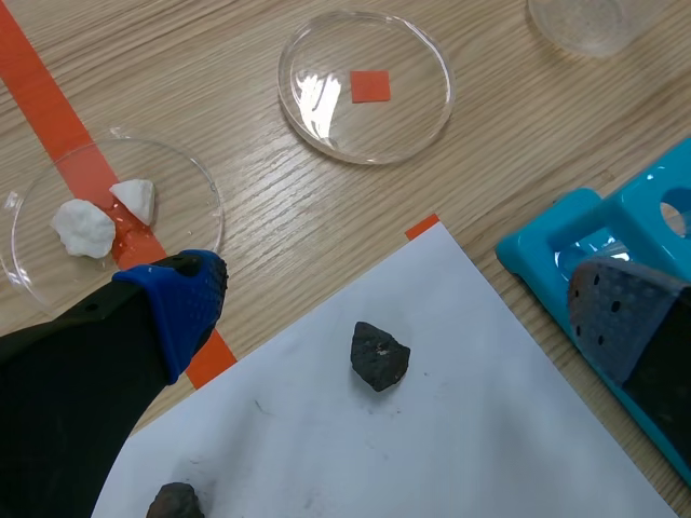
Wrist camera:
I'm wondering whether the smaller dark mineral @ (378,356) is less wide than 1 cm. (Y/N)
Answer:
N
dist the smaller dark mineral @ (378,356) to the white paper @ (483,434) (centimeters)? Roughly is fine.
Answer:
About 6 cm
